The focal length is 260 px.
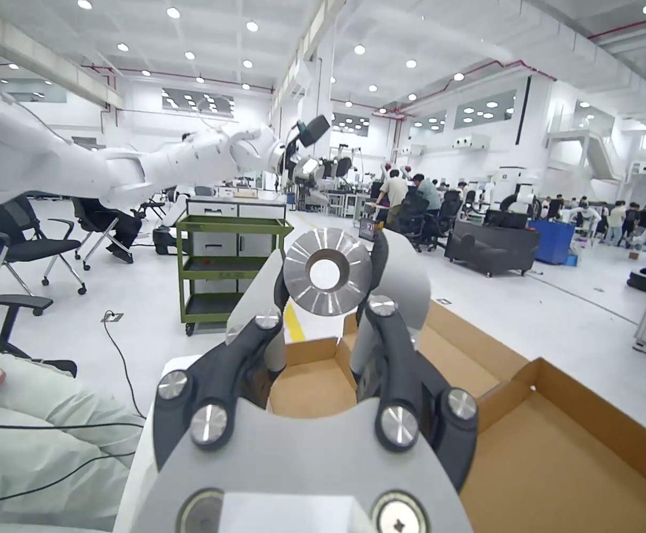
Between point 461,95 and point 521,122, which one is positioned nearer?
point 521,122

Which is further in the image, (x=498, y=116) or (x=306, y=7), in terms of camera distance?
(x=498, y=116)

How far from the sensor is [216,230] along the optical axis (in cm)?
146.0

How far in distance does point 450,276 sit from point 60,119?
872.8cm

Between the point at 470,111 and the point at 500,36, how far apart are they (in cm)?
299.0

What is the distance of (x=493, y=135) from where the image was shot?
5.47 m

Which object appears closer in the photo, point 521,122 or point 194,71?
point 521,122

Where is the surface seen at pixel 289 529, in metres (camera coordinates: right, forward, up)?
(-0.006, 0.044, -0.046)

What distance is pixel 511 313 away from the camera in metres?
2.44

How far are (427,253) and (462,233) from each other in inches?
30.33

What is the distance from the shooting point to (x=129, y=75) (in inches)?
215.59

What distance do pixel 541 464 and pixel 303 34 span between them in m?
6.01

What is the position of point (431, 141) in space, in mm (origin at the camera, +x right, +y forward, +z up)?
(2828, 6413, 3260)

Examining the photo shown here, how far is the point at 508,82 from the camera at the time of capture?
507.5 cm

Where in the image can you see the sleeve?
(324, 280)

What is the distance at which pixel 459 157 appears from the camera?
6.05 metres

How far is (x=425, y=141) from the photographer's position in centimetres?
646.6

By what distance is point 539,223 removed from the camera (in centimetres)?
365.3
